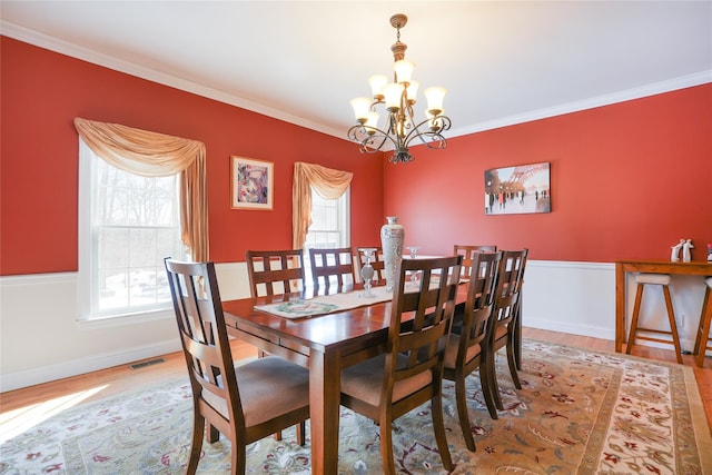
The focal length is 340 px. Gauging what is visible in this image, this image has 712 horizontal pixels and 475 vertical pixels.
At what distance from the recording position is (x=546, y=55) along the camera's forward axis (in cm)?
286

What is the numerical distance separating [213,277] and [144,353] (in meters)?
2.55

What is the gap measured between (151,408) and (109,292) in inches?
52.4

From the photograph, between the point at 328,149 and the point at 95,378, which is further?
the point at 328,149

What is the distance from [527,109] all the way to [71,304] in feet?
16.7

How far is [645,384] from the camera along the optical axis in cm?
257

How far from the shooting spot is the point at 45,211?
8.63 ft

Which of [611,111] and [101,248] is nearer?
[101,248]

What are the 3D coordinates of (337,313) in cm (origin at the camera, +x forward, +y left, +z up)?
(175, 10, -39)

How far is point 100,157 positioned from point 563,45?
12.8ft

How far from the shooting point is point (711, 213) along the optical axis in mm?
3193

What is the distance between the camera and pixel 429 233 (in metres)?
5.15

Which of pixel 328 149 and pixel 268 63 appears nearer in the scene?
pixel 268 63

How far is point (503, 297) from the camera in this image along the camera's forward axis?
2139 mm

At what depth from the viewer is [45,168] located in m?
2.63

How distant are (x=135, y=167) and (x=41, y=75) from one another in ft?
2.90

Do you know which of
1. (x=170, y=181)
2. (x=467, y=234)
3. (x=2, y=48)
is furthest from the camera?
(x=467, y=234)

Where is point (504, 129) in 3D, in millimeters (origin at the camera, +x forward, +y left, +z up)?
(4426, -1960, 1424)

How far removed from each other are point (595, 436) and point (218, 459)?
2.07 meters

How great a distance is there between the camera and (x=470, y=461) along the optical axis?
1.70 m

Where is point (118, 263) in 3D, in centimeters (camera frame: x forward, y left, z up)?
(305, 216, -23)

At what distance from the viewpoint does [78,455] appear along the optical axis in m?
1.75

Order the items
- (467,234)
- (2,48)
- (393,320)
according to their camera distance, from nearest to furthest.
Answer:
(393,320) < (2,48) < (467,234)
